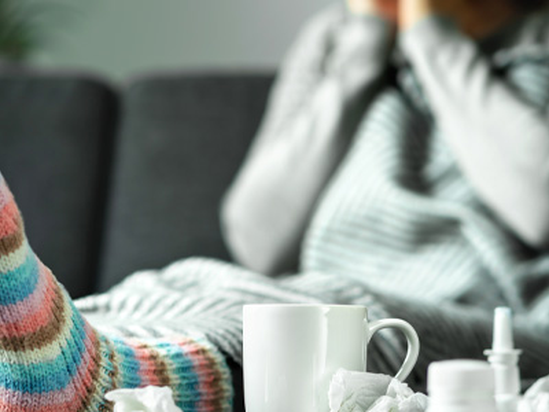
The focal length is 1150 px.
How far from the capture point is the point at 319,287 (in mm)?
944

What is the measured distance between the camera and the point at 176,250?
1541 millimetres

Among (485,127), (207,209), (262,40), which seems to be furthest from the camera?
(262,40)

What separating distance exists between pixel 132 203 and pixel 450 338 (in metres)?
0.75

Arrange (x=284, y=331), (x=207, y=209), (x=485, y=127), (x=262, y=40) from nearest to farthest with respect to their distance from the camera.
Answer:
1. (x=284, y=331)
2. (x=485, y=127)
3. (x=207, y=209)
4. (x=262, y=40)

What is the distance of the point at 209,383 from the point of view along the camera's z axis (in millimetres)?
744

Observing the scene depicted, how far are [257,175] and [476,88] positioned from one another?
31 centimetres

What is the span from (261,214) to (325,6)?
101cm

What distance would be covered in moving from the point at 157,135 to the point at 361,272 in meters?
0.44

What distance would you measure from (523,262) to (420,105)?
0.27 m

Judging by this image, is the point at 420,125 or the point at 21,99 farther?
the point at 21,99

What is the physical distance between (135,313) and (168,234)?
2.25 feet

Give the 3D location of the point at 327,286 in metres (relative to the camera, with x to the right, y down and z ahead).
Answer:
(0.04, 0.07, 0.94)

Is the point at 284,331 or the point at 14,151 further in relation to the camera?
the point at 14,151

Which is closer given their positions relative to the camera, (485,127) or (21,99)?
(485,127)

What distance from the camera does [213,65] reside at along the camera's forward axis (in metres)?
2.43

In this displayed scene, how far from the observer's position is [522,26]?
55.7 inches

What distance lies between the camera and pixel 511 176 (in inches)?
47.4

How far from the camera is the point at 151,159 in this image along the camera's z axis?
63.6 inches

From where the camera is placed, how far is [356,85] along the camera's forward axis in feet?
4.74

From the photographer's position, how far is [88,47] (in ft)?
8.26

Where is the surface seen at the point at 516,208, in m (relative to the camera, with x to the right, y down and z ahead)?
(0.25, 0.00, 1.20)

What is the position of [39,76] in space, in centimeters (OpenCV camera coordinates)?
(-35, -19, 170)
